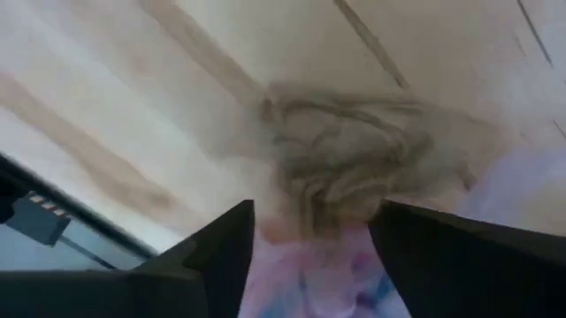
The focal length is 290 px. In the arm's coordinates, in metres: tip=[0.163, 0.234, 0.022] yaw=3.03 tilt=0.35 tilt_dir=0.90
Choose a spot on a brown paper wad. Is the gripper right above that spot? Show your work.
Brown paper wad: pixel (345, 168)
Where the gripper would land: (318, 168)
Error right in the picture: about 0.012 m
Error up in the picture: about 0.001 m
Picture right, in the arm's axes = (cos(yaw), sin(yaw)) = (cos(3.03), sin(3.03)) = (-0.994, 0.111)
Picture up, in the arm's axes = (-sin(yaw), cos(yaw)) = (-0.111, -0.994)
Move = error right * picture right + error up * picture up = 0.012 * (-0.994, 0.111) + 0.001 * (-0.111, -0.994) = (-0.012, 0.000) m
New position = tip + move = (0.163, 0.234) + (-0.012, 0.000) = (0.151, 0.234) m
Length of the move = sqrt((-0.012)^2 + 0.000^2) = 0.012 m
Lined up (within 0.02 m)? 0.012 < 0.02, so yes
